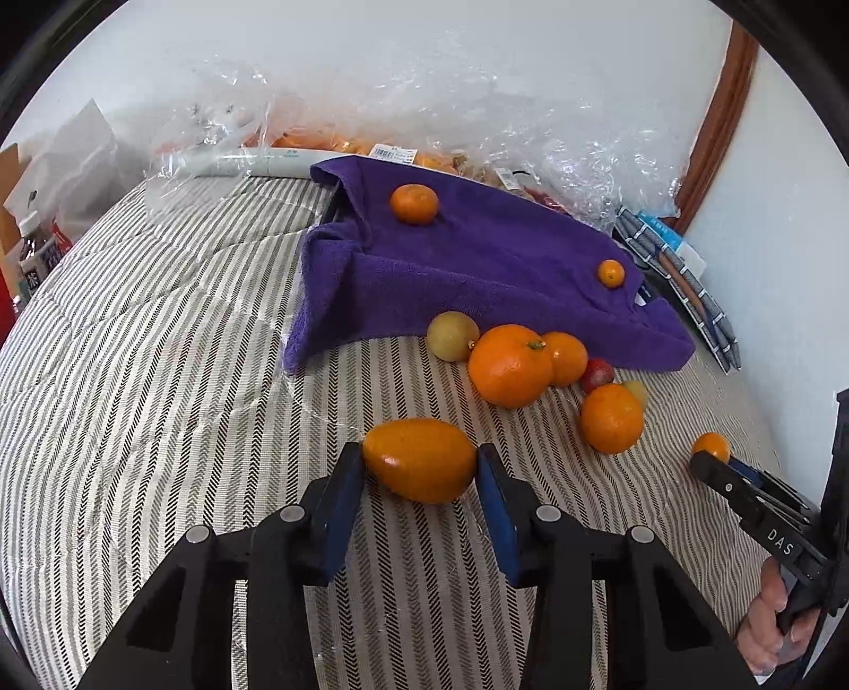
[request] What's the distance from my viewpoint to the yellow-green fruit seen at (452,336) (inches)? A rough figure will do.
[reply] 6 in
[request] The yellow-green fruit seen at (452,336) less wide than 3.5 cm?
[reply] yes
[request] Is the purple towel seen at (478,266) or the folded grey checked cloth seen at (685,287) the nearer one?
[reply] the purple towel
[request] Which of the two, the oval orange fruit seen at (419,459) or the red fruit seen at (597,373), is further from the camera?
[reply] the red fruit
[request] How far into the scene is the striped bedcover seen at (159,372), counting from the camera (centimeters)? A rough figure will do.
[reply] 12 cm
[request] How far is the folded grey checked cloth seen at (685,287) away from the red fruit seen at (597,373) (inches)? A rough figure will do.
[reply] 13 in
